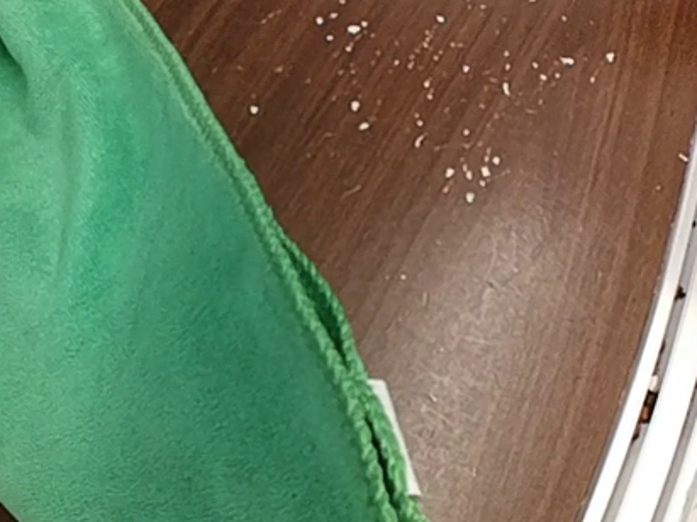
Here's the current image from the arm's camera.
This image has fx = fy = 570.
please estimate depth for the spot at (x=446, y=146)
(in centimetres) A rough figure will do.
24 cm

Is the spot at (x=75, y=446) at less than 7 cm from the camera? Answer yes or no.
No

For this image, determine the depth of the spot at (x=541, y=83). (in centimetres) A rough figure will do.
26 cm

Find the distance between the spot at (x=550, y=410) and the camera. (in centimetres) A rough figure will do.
22 cm

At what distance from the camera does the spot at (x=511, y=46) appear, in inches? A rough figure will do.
10 in

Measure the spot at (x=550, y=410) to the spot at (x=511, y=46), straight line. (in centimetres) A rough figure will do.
17 cm

